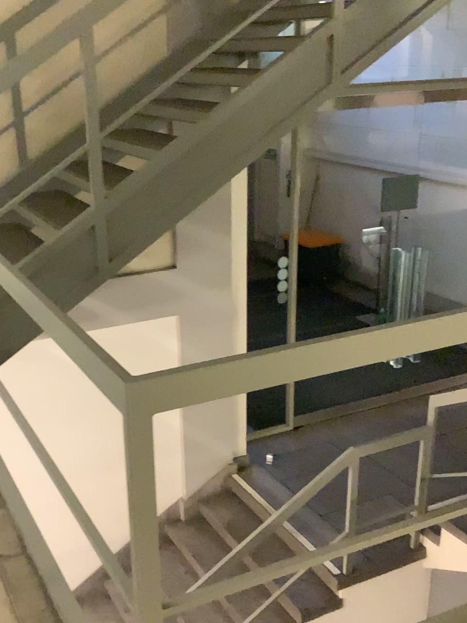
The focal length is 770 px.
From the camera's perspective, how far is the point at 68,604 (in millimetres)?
2125

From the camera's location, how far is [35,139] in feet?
16.2

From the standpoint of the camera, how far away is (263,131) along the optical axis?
3897 mm

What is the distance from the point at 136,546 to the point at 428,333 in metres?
0.89

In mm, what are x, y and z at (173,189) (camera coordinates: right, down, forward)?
(-293, -588, 3722)

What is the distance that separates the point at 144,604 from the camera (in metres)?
1.66

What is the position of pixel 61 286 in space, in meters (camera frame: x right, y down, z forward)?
(-0.81, -0.11, 3.56)

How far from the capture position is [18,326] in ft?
11.8

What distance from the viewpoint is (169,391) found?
154 centimetres

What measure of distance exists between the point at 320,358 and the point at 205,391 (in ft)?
1.08

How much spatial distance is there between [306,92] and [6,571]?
107 inches

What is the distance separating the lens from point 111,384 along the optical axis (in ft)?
5.21

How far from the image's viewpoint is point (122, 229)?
12.0 ft

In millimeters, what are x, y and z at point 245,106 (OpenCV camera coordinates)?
(55, -1003, 3810)

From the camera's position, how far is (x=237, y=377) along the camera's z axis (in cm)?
160
